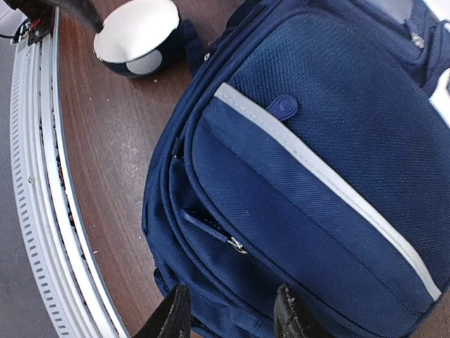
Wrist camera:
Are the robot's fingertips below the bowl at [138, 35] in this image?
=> yes
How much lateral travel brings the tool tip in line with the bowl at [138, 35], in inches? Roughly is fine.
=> 5 in left
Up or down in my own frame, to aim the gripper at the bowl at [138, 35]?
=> up
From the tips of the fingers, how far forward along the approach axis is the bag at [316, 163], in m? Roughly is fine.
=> around 0.05 m
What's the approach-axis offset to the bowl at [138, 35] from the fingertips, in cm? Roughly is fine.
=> around 26 cm
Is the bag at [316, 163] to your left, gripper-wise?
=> no
